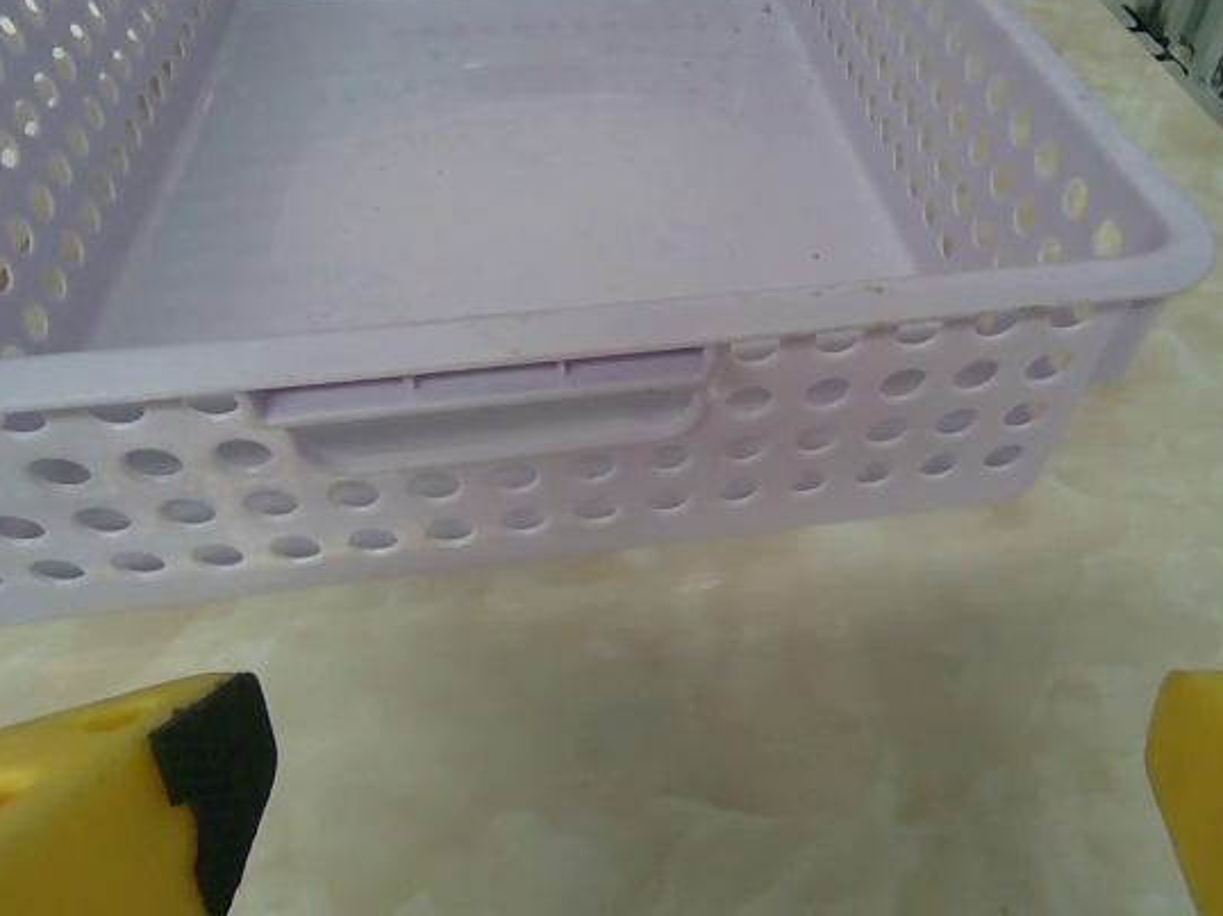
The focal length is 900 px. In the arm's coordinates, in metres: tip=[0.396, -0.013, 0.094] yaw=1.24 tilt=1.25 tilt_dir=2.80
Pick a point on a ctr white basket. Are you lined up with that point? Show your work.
Ctr white basket: pixel (633, 194)
Spot straight below the gripper: below the picture
Gap right in the picture ≈ -0.023 m
Gap up in the picture ≈ 0.213 m
Picture right, in the arm's axes = (cos(yaw), sin(yaw)) = (cos(1.24), sin(1.24)) = (0.325, 0.946)
Picture up, in the arm's axes = (-sin(yaw), cos(yaw)) = (-0.946, 0.325)
Move = gap right · picture right + gap up · picture up = -0.023 · (0.325, 0.946) + 0.213 · (-0.946, 0.325) = (-0.209, 0.047) m
New position = tip + move = (0.396, -0.013) + (-0.209, 0.047) = (0.187, 0.034) m
Distance to move = √((-0.209)² + 0.047²) = 0.214 m
Lined up (within 0.02 m)? 0.214 ≥ 0.02, so no
